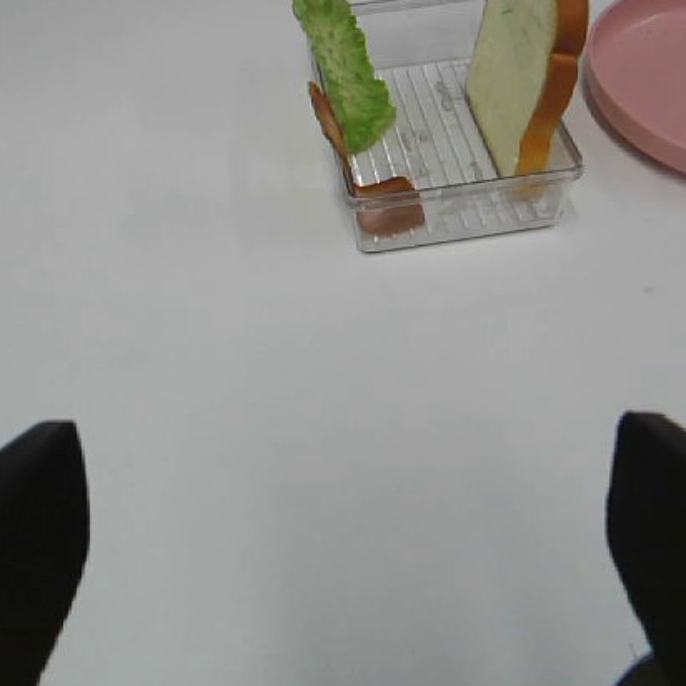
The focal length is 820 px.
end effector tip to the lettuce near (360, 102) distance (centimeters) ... 41.0
